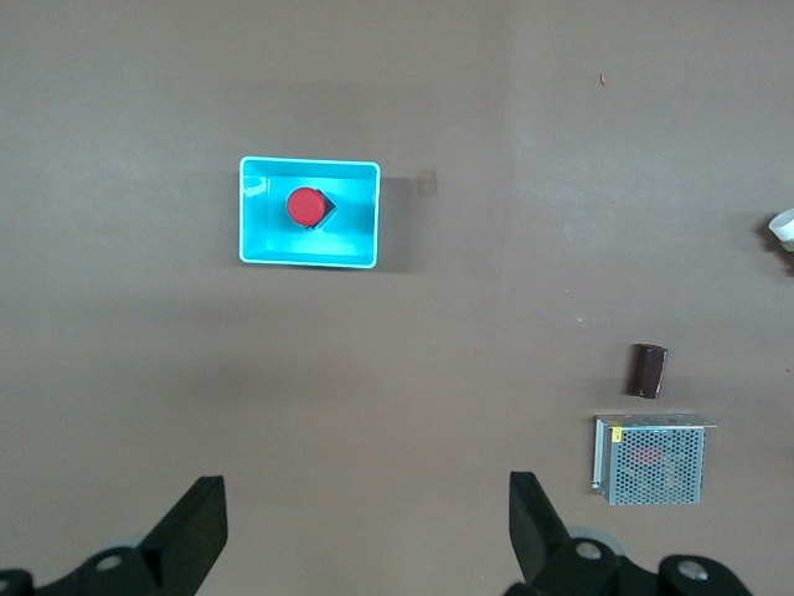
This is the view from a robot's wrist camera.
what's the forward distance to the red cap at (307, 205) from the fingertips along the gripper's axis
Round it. 34cm.
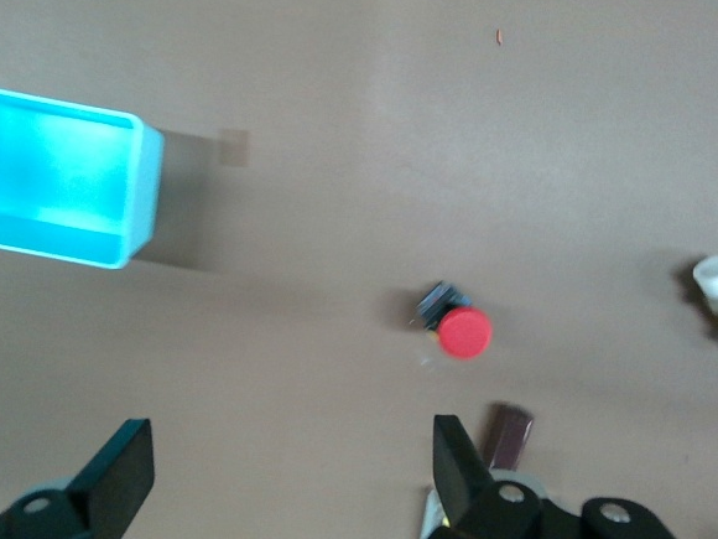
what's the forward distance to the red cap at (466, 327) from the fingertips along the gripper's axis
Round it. 20cm.
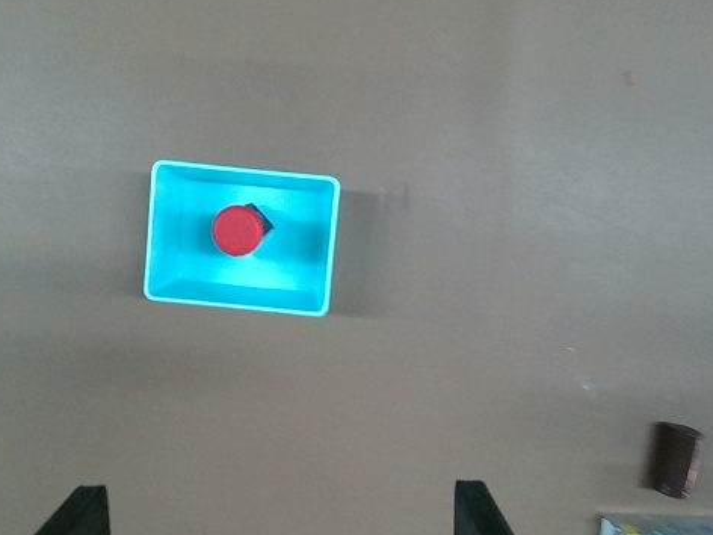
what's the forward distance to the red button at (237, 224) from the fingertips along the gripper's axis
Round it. 29cm.
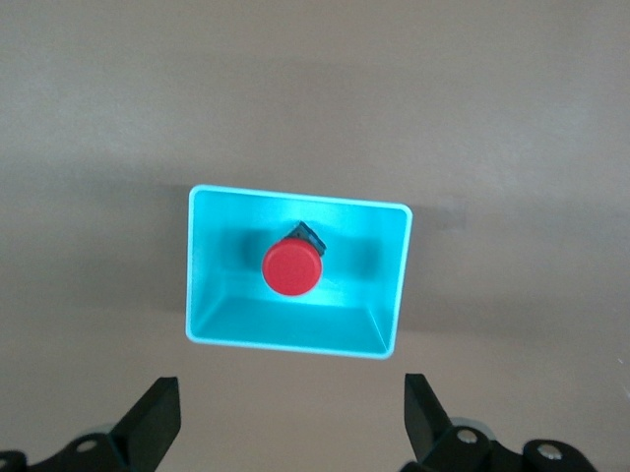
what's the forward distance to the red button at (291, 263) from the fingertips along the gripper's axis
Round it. 9cm.
